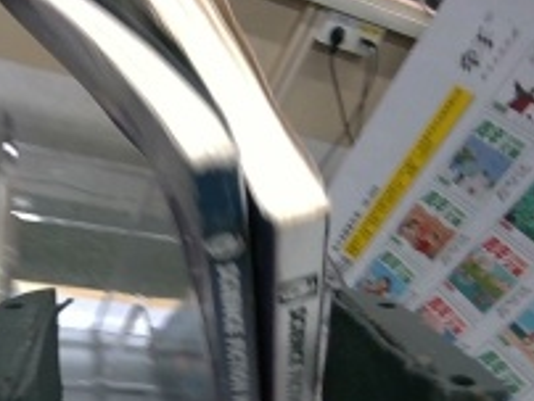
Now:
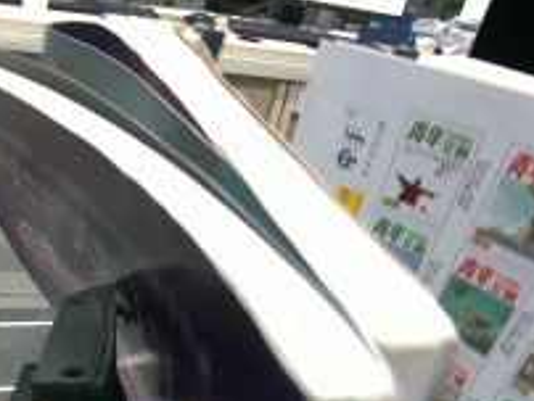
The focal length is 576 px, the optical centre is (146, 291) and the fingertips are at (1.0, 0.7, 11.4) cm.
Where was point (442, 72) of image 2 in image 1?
out of view
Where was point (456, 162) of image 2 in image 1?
out of view
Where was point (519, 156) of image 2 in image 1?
out of view
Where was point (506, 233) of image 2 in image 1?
out of view
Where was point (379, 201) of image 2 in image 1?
[488, 105]
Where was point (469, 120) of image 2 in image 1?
out of view
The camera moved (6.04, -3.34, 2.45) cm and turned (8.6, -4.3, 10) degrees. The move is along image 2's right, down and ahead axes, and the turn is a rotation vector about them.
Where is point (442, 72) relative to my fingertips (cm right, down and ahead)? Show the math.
Match in image 1: out of view, so can't triangulate
Estimated depth ~ 18.1 cm
Right of the camera ~ 9.4 cm
Down from the camera ~ -7.0 cm
Offset = (right, down, depth) - fingertips = (9.4, -7.0, 18.1) - (1.0, 0.7, 11.4) = (8.4, -7.7, 6.7) cm
Between the fingers? no
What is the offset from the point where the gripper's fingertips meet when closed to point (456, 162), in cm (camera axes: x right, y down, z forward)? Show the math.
Match in image 1: out of view, so can't triangulate
Estimated depth ~ 18.6 cm
Right of the camera = (x - centre x) * depth / focal length = (456 - 146) * 18.6 / 576 = 10.0 cm
Down from the camera = (y - centre y) * depth / focal length = (162 - 291) * 18.6 / 576 = -4.2 cm
Offset = (right, down, depth) - fingertips = (10.0, -4.2, 18.6) - (1.0, 0.7, 11.4) = (9.0, -4.9, 7.2) cm
Between the fingers? no
